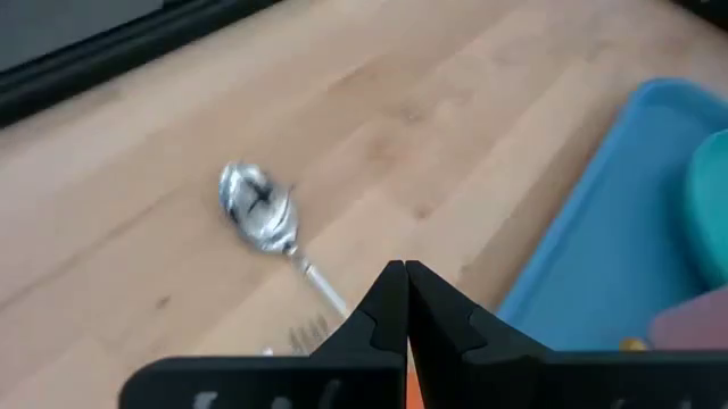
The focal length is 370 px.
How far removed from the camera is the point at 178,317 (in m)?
0.228

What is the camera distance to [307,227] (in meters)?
0.270

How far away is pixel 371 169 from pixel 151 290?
17.8 centimetres

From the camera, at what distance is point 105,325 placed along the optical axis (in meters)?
0.219

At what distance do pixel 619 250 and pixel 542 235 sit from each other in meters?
0.068

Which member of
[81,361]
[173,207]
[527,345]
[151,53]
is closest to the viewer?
[527,345]

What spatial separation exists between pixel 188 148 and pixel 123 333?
138 millimetres

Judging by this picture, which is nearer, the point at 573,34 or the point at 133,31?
the point at 133,31

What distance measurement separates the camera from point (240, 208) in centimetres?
25.4

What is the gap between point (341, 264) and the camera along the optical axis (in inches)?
10.30

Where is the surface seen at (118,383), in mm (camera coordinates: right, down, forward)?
(-141, 99, 207)

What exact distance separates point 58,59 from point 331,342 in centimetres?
35.8

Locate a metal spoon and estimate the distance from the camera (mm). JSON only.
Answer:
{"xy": [259, 207], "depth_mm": 259}

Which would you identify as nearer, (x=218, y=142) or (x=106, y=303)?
(x=106, y=303)

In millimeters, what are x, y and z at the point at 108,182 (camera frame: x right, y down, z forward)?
(-184, -18, 260)

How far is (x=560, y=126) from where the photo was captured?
0.364m

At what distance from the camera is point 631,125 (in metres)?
0.377

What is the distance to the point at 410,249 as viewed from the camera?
275 millimetres
